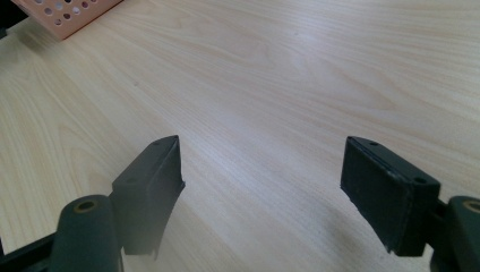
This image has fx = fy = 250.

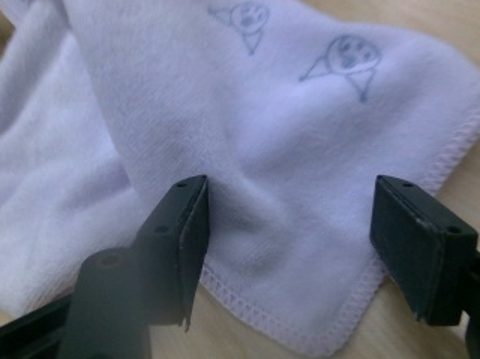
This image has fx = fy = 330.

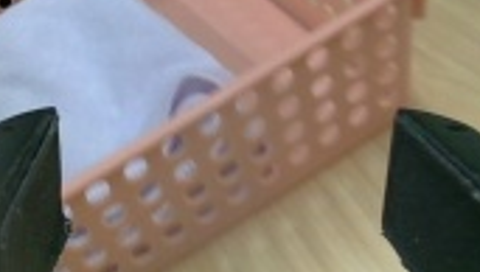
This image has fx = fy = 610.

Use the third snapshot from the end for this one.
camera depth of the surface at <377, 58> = 19 cm
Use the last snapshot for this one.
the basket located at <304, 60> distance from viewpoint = 21 cm
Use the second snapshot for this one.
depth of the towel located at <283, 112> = 11 cm
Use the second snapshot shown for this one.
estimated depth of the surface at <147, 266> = 7 cm
